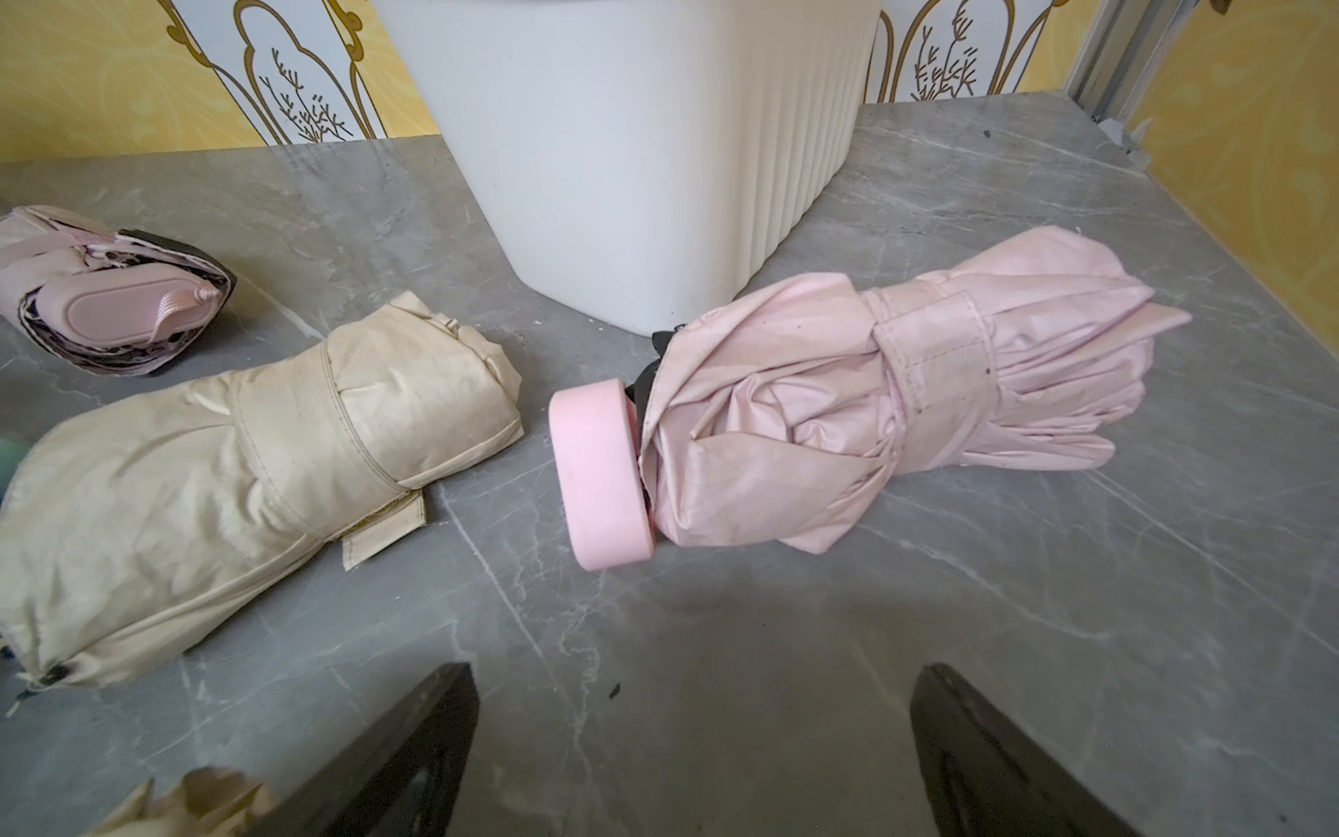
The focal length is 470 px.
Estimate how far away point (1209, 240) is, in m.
0.250
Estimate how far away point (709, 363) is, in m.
0.138
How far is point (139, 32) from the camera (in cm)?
37.7
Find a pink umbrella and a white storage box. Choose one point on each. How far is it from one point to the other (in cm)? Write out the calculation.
Pink umbrella: at (904, 392), depth ≈ 13.8 cm
White storage box: at (636, 183), depth ≈ 16.5 cm
Gap across the image ≈ 10.7 cm
Depth gap = 16.5 − 13.8 = 2.7 cm
Distance = √(gap across the image² + depth gap²) = √(10.7² + 2.7²) = 11.0 cm
